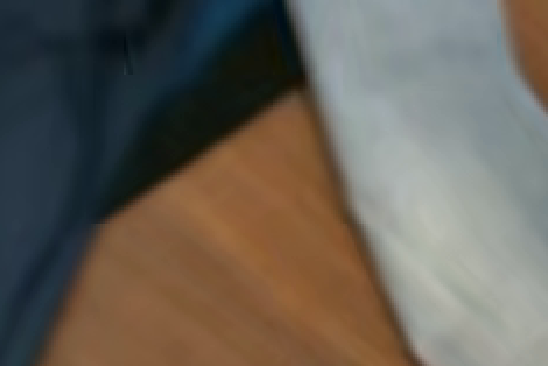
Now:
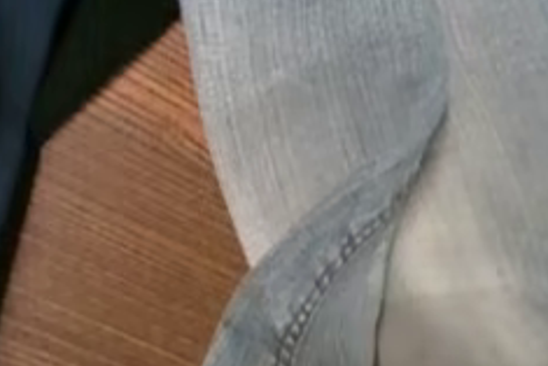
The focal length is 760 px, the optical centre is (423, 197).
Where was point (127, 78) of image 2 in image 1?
[178, 183]
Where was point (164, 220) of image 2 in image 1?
[186, 298]
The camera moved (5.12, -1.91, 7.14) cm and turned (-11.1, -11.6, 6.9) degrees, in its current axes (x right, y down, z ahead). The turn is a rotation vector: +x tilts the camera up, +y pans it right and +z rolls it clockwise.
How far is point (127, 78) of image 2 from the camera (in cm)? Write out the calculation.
Same point in image 1: (178, 183)
Lens distortion: small
Without the rotation = (178, 183) rotated by (11.1, 11.6, -6.9) degrees = (328, 57)
Parallax in x = 328 - 127 = 201 px
Pixels from centre = 328 - 423 = -95 px
Depth = (focal length * move right - pixels from centre * move ahead) / parallax = (760 * 5.12 - (-95) * 7.14) / 201 = (3891.2 - (-678.3)) / 201 = 4569.5 / 201 = 22.7 cm
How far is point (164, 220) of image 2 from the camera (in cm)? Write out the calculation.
Same point in image 1: (186, 298)
Lens distortion: small
Without the rotation = (186, 298) rotated by (11.1, 11.6, -6.9) degrees = (353, 166)
Parallax in x = 353 - 164 = 189 px
Pixels from centre = 353 - 423 = -70 px
Depth = (focal length * move right - pixels from centre * move ahead) / parallax = (760 * 5.12 - (-70) * 7.14) / 189 = (3891.2 - (-499.8)) / 189 = 4391 / 189 = 23.2 cm
